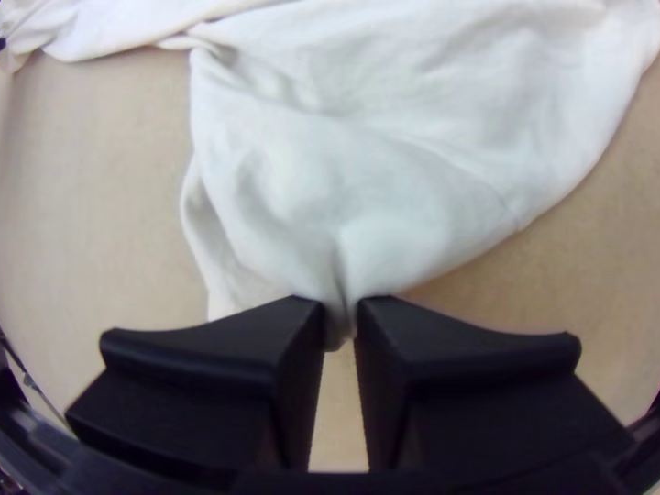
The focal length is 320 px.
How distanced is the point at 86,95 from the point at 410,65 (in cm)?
20.7

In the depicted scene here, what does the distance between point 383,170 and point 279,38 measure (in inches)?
2.64

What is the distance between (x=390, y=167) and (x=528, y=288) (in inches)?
2.98

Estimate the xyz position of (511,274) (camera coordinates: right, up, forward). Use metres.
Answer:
(0.071, -0.012, 0.110)

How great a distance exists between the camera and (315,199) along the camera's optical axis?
0.322ft

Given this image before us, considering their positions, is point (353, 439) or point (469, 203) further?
point (353, 439)

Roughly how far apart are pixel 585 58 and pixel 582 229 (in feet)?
0.247

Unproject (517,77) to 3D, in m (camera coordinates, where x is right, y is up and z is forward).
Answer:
(0.069, 0.061, 0.088)

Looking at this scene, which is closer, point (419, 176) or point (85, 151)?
point (419, 176)

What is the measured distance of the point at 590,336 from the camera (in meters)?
0.104

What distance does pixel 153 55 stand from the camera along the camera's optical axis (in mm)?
133

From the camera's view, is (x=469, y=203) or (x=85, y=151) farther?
(x=85, y=151)

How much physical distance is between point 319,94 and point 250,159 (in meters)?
0.034

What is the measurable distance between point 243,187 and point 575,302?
14.2 centimetres

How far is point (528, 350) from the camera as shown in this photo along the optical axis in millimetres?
37

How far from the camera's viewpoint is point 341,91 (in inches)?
4.03

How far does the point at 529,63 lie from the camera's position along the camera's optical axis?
0.285 ft

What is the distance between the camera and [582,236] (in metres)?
0.101

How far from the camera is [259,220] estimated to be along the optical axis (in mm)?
98

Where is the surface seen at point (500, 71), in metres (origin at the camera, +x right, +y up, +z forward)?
(0.062, 0.063, 0.089)

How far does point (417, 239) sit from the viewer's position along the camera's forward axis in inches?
3.64
